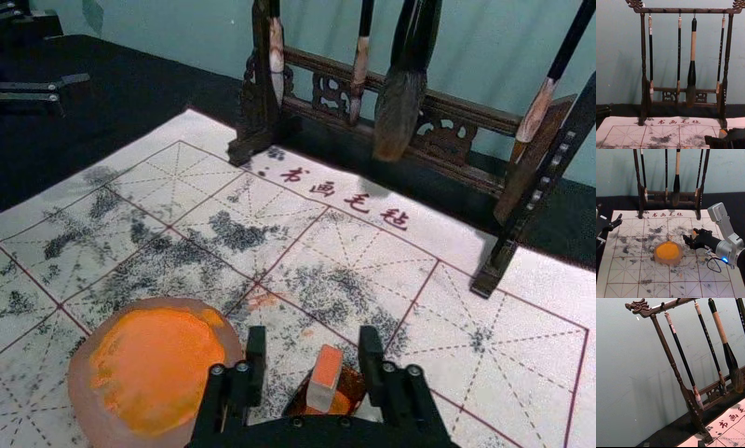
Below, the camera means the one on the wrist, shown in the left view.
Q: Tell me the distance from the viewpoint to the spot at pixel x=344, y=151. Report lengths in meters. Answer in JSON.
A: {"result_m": 0.383}
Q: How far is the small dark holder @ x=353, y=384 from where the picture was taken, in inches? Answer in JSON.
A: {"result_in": 7.0}
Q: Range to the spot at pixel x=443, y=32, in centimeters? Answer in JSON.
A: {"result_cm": 34.0}
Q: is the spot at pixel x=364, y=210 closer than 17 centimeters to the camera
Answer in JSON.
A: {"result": false}
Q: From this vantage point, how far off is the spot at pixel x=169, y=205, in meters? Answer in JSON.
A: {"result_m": 0.332}
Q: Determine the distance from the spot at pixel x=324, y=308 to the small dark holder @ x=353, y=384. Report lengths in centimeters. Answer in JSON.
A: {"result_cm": 7.7}
